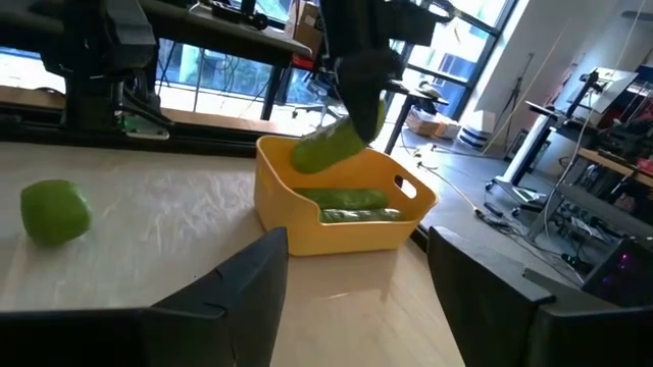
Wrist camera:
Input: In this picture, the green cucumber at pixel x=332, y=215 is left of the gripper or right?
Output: left
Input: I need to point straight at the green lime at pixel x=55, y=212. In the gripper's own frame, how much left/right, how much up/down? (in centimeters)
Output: 22.2 centimeters to the left, 5.2 centimeters down
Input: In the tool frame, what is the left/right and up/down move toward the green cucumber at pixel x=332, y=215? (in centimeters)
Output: 1.0 centimeters to the left, 9.8 centimeters down
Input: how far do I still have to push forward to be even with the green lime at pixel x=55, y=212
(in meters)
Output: about 0.131 meters
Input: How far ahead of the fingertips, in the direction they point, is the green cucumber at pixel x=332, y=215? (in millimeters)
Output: about 221 millimeters
